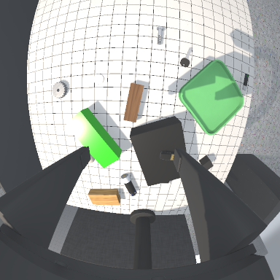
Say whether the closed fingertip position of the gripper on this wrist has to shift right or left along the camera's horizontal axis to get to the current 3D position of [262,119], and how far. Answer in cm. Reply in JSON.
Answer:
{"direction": "right", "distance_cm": 156.3}

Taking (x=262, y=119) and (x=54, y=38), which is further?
(x=262, y=119)

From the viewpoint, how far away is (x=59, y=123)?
282mm

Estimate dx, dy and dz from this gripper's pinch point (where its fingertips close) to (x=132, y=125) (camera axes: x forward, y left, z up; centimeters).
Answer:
(15.2, 0.6, 4.6)

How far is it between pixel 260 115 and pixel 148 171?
1742mm

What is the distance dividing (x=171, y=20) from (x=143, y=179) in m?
0.399

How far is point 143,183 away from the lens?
35.1 centimetres

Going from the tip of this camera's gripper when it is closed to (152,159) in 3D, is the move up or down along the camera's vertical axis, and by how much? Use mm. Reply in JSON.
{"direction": "down", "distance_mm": 26}

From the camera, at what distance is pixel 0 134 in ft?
0.824

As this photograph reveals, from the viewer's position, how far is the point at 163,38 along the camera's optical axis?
8.24 inches

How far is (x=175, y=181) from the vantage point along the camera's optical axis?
35.0 centimetres

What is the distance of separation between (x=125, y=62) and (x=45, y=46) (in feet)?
0.709

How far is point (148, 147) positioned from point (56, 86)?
0.244 meters

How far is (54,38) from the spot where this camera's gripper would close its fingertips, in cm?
32.7

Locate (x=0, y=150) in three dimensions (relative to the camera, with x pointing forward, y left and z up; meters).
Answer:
(0.252, 0.463, -0.035)

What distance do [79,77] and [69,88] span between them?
3.4 cm

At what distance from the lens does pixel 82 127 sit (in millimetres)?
245

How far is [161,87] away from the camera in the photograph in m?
0.253

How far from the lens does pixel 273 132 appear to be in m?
1.195

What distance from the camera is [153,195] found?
1.216ft

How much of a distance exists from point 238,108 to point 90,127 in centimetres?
34.7

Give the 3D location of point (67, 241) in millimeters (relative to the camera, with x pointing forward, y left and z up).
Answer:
(428, 348, -492)

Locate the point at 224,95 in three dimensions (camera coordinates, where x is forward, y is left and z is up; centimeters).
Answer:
(25.0, -19.9, 10.5)

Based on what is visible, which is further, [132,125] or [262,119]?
[262,119]
